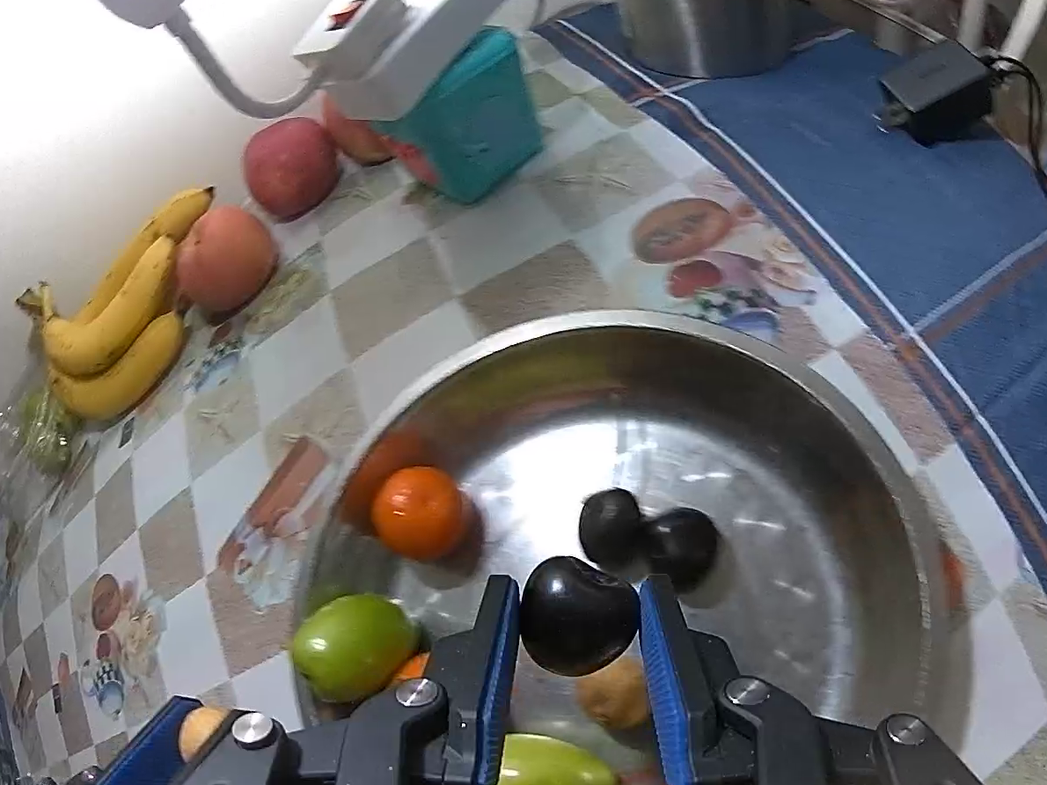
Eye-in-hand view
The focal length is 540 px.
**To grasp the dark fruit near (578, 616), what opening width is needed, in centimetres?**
Looks like 2.8 centimetres.

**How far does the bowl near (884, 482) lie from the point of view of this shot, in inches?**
Close to 6.0 inches.

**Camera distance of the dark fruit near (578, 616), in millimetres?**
Its depth is about 112 millimetres.

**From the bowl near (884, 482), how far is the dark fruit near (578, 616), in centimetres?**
About 10.9 centimetres apart.

